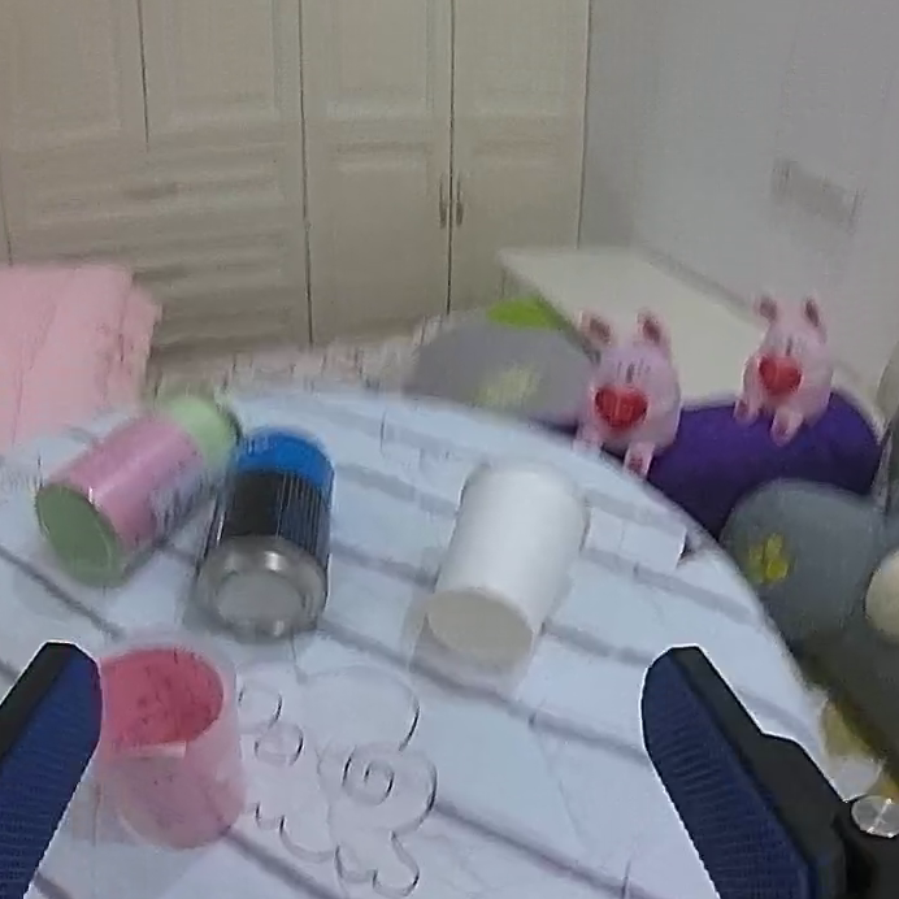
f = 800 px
<question>Drag the pink cup at pixel column 169, row 767 horizontally toward the nearest side edge of the frame. Which of its sides is at the back, left or right?</question>
<answer>Right.</answer>
<question>Starting a slow downward pan at the top of the picture, which would a viewer see before the other: the pink cup at pixel column 169, row 767 or the pink-labelled jar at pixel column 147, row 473?</question>
<answer>The pink-labelled jar.</answer>
<question>Suppose a fan blew on the pink-labelled jar from the side that faces away from the centre of the picture. Which way would it get pushed, right or left?</question>
<answer>Right.</answer>
<question>Which way does the pink-labelled jar slide in the picture if it's pulled away from the white paper cup at pixel column 522, row 520, left or right?</question>
<answer>Left.</answer>
<question>In a depth map where nearer surfaces are rendered brighter, which of the white paper cup at pixel column 522, row 520 or the pink cup at pixel column 169, row 767 would appear darker?</question>
<answer>The white paper cup.</answer>
<question>Which way, leftward or rightward in the camera's view, must the white paper cup at pixel column 522, row 520 be slid to knock into the pink cup at pixel column 169, row 767?</question>
<answer>Leftward.</answer>
